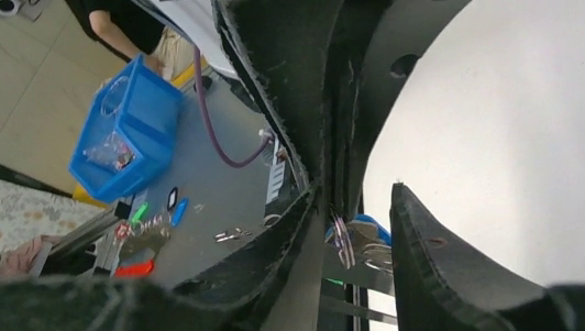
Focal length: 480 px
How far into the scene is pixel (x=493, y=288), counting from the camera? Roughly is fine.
7 centimeters
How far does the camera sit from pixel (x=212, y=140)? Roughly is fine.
77 centimeters
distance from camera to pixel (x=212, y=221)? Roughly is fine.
68 centimeters
